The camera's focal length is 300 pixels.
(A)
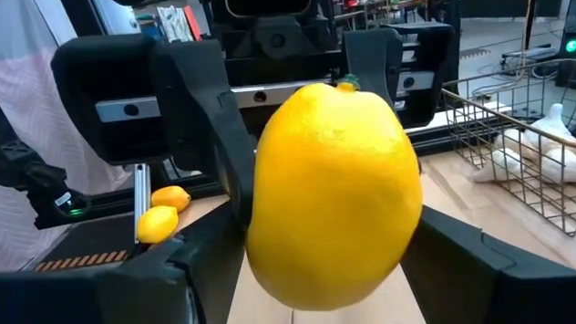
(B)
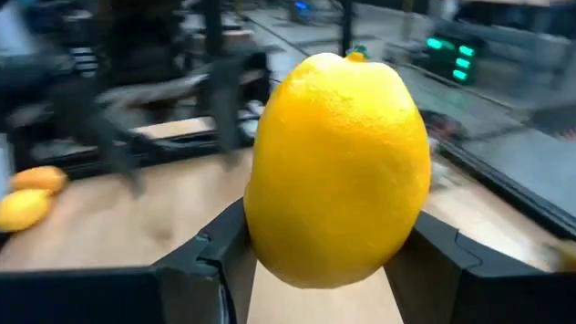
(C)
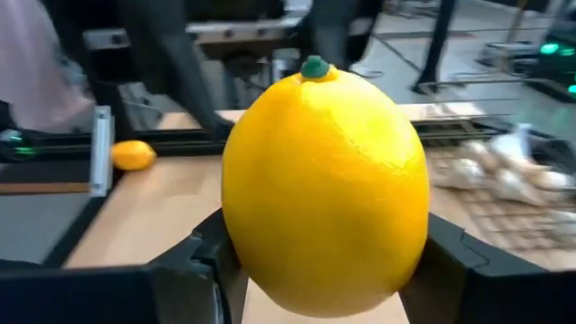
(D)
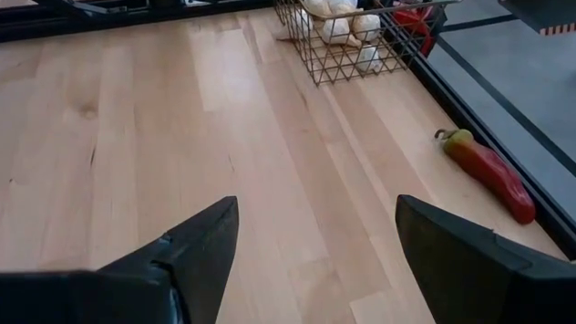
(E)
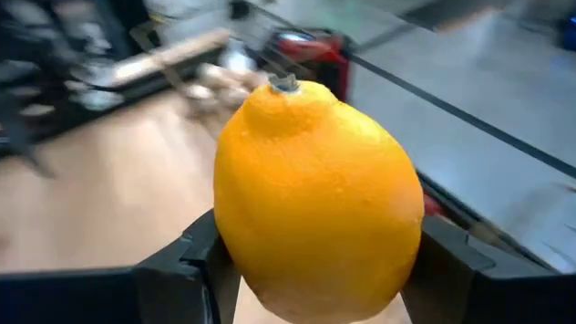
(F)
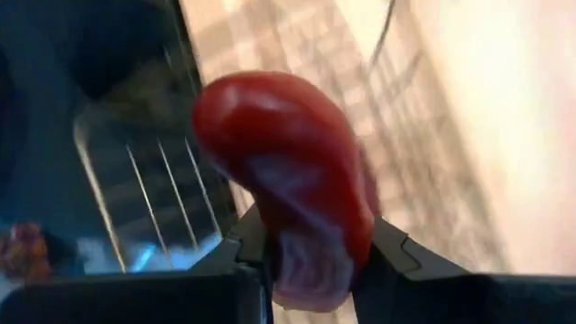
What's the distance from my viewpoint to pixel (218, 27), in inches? approximately 11.6 inches
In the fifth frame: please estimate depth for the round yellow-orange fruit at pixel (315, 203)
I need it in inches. approximately 2.6 inches
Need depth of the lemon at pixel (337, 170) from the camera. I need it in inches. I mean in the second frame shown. approximately 2.7 inches
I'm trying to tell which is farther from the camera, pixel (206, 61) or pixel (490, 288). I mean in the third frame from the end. pixel (206, 61)
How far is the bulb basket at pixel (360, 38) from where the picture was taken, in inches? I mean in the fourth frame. approximately 19.7 inches
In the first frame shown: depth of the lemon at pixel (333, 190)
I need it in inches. approximately 2.8 inches
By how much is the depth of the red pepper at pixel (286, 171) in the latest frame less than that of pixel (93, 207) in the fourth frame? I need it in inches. 10.3 inches
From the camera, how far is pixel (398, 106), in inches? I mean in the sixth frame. approximately 9.4 inches
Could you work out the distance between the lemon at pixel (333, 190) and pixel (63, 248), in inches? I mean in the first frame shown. approximately 95.9 inches
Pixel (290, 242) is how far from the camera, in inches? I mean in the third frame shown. approximately 2.7 inches
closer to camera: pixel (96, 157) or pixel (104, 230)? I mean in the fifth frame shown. pixel (104, 230)
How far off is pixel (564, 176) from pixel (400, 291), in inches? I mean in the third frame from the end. approximately 64.3 inches
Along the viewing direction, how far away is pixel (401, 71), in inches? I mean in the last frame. approximately 9.3 inches
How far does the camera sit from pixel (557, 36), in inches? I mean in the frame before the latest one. approximately 83.9 inches
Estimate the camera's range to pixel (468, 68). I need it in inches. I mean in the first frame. approximately 139.6 inches
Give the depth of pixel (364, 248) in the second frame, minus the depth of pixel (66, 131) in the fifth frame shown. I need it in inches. -18.5 inches
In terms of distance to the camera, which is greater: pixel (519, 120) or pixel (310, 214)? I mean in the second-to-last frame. pixel (519, 120)
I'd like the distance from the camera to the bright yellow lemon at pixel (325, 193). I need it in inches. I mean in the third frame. approximately 2.6 inches
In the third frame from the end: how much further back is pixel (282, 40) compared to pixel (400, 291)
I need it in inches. approximately 9.0 inches
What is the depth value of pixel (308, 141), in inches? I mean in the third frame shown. approximately 2.6 inches
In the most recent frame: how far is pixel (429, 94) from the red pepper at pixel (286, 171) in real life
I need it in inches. approximately 8.2 inches
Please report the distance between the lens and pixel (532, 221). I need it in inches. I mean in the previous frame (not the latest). approximately 48.8 inches
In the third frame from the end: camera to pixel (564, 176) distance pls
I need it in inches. approximately 54.9 inches
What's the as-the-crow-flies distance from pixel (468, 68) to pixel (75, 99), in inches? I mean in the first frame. approximately 167.2 inches
